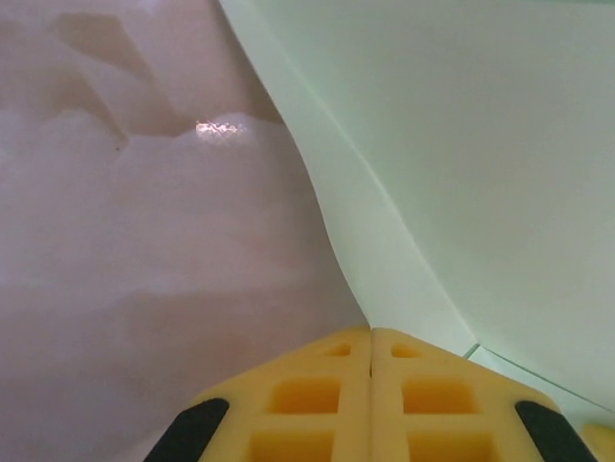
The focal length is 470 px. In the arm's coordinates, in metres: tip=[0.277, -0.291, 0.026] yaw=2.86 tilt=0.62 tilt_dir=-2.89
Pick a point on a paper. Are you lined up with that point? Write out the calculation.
Paper: pixel (554, 149)
Where the gripper would land if lowered vertically: (342, 326)
Error right in the image: about 0.045 m
Error up in the image: about 0.040 m
Image right, in the arm's axes = (cos(yaw), sin(yaw)) = (cos(2.86), sin(2.86)) = (-0.961, 0.278)
Image up, in the arm's axes = (-sin(yaw), cos(yaw)) = (-0.278, -0.961)
Move = error right * image right + error up * image up = 0.045 * (-0.961, 0.278) + 0.040 * (-0.278, -0.961) = (-0.054, -0.026) m
New position = tip + move = (0.277, -0.291) + (-0.054, -0.026) = (0.223, -0.317) m
Distance to move = sqrt((-0.054)^2 + (-0.026)^2) = 0.060 m
Lined up (within 0.02 m)? 0.060 >= 0.02, so no
